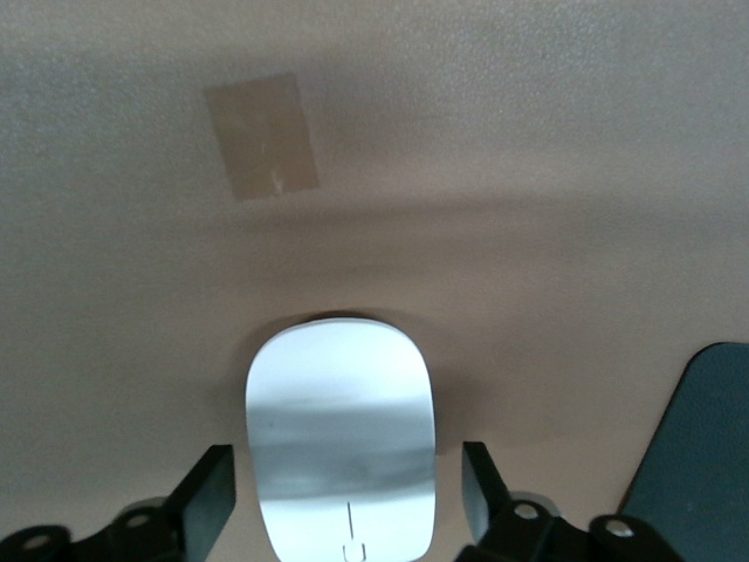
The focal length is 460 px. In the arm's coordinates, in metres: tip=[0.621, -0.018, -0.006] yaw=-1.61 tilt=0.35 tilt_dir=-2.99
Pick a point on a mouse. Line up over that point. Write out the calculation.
Mouse: pixel (339, 411)
Going straight down, the gripper lands at: (349, 457)
Gap right in the image ≈ -0.001 m
Gap up in the image ≈ 0.029 m
Image right, in the arm's axes = (cos(yaw), sin(yaw)) = (cos(-1.61), sin(-1.61)) = (-0.039, -0.999)
Image up, in the arm's axes = (-sin(yaw), cos(yaw)) = (0.999, -0.039)
Move = gap right × image right + gap up × image up = -0.001 × (-0.039, -0.999) + 0.029 × (0.999, -0.039) = (0.029, 0.000) m
New position = tip + move = (0.621, -0.018) + (0.029, 0.000) = (0.650, -0.018) m
Distance to move = √(0.029² + 0.000²) = 0.029 m
Lined up before moving (within 0.02 m)? 0.029 ≥ 0.02, so no
